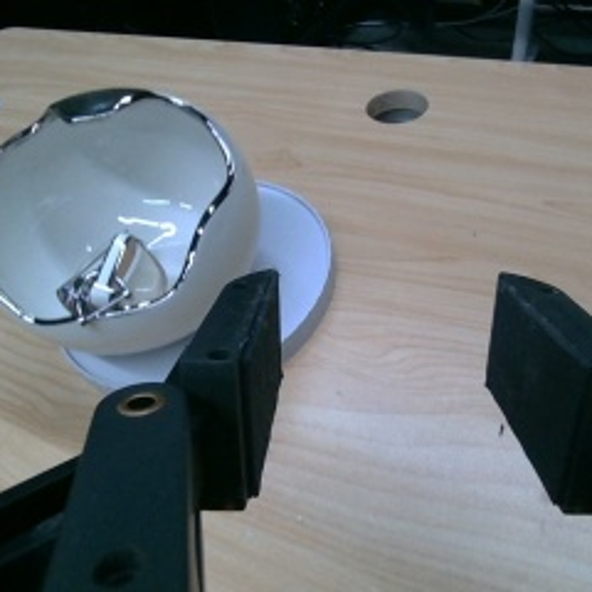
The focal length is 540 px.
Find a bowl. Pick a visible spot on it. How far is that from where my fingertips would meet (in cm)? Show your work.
Where the fingertips would meet: at (384, 327), depth ≈ 11.2 cm
Bowl: at (141, 205), depth ≈ 30.8 cm
Forward = object depth - fingertip depth = 30.8 - 11.2 = 19.6 cm
Right of the fingertips ≈ -12.4 cm
Down from the fingertips ≈ -5.8 cm
Total distance = sqrt(forward^2 + right^2 + down^2) = sqrt(19.6^2 + (-12.4)^2 + (-5.8)^2) = 23.9 cm
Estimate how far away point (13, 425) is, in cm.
28.5
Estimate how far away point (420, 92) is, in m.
0.437
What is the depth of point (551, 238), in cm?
31.8
